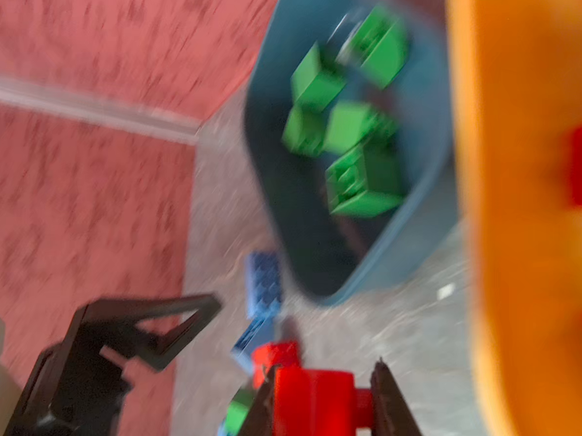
From the lens, the point at (364, 152) is about twenty-one centimetres away.
The point at (183, 95) has a depth from the camera of sixty-eight centimetres.
Comparing the point at (581, 215) with the point at (406, 64), the object at greater depth is the point at (406, 64).
In camera coordinates, the point at (56, 130) has a depth of seventy-two centimetres.
The point at (576, 58) is at a depth of fourteen centimetres.
Going straight from the point at (56, 130) to the point at (183, 95) covers twenty-seven centimetres.
